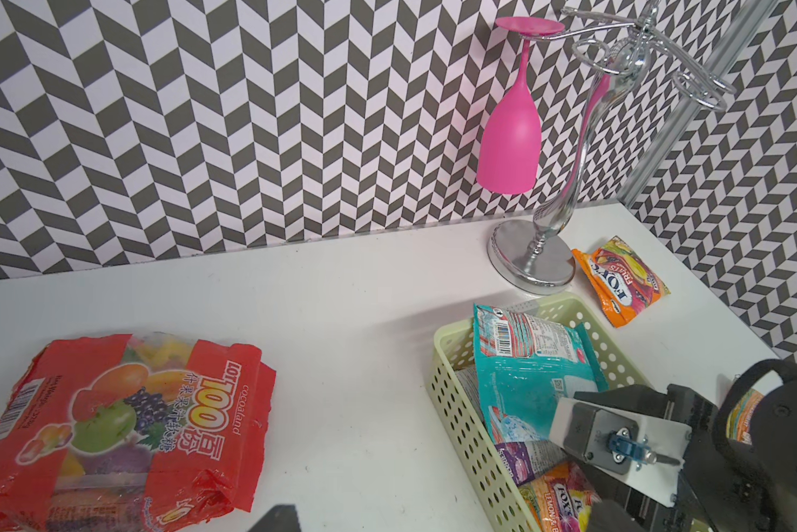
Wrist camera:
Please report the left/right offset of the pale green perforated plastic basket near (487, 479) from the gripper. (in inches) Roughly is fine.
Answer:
My estimate is 2 in right.
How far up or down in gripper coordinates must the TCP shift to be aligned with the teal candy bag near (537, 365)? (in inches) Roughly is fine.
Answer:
Move the gripper 5 in down.
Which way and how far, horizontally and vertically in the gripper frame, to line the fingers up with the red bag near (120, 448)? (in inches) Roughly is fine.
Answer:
Move 9 in left and 5 in down.
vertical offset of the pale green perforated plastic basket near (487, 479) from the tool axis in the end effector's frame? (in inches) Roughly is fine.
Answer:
It's 8 in down.
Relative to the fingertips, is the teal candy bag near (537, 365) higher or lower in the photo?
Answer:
The teal candy bag near (537, 365) is higher in the photo.
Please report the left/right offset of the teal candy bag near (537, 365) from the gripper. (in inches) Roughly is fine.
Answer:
My estimate is 5 in right.
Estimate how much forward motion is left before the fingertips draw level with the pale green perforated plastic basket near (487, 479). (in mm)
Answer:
Close to 163 mm.
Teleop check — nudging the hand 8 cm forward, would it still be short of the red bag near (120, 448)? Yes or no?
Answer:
yes
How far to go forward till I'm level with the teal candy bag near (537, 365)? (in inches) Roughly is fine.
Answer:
Looks like 10 in.
